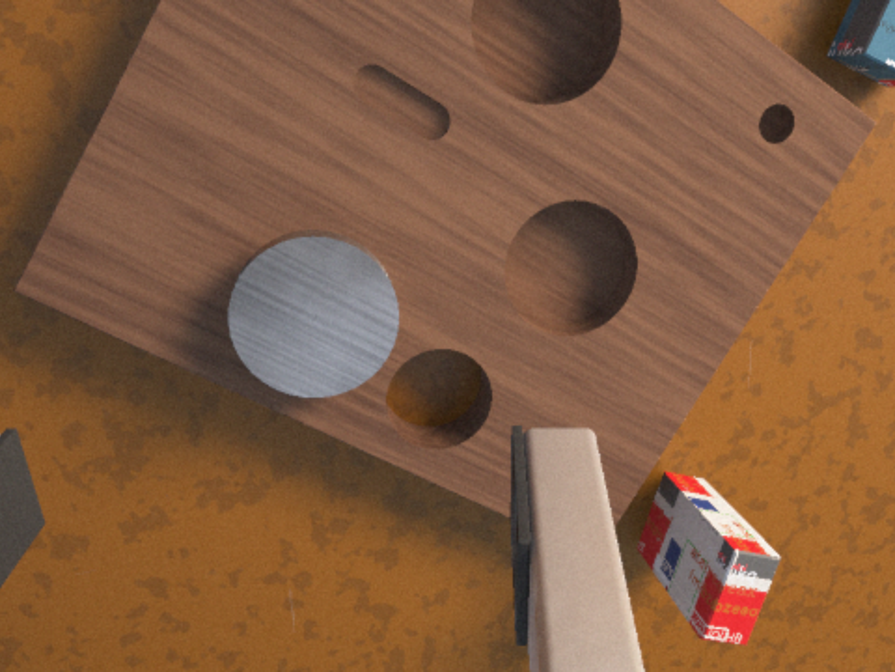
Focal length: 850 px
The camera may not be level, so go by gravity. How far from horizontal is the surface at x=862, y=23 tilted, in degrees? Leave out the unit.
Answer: 90
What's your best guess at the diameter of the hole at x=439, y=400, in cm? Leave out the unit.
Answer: 3.6
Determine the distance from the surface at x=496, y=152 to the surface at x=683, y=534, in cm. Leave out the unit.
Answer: 15.3
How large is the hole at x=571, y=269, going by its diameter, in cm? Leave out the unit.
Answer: 4.6
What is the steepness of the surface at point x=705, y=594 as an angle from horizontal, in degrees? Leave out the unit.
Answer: 89
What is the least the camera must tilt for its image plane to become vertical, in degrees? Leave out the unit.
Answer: 71
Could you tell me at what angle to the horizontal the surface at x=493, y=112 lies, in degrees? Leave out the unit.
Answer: 0
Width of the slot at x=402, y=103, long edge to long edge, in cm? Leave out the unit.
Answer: 1.2
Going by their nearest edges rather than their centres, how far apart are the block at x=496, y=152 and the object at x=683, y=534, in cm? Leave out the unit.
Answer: 1.7
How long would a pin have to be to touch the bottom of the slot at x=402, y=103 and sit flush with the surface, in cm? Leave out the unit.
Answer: 0.3
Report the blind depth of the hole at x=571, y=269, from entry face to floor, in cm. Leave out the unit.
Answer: 1.4
